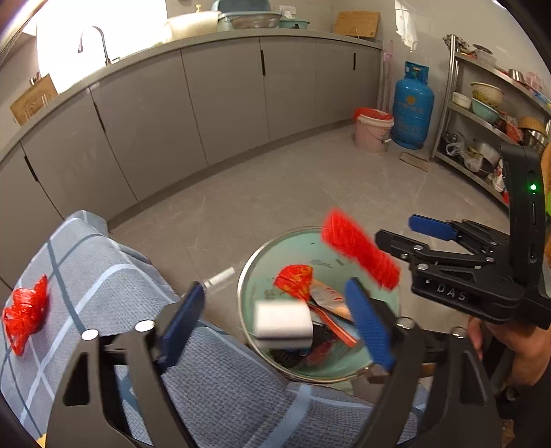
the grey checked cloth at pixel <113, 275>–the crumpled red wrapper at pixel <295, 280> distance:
267 mm.
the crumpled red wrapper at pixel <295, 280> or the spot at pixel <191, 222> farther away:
The spot at pixel <191, 222>.
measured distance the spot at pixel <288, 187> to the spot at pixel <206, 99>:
598 mm.
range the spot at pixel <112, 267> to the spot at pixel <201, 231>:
721 mm.
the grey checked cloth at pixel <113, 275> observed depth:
167 mm.
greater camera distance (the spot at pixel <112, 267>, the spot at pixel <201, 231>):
The spot at pixel <201, 231>.
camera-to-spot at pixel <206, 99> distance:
844 mm.
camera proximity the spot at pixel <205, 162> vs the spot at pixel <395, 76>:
The spot at pixel <205, 162>.
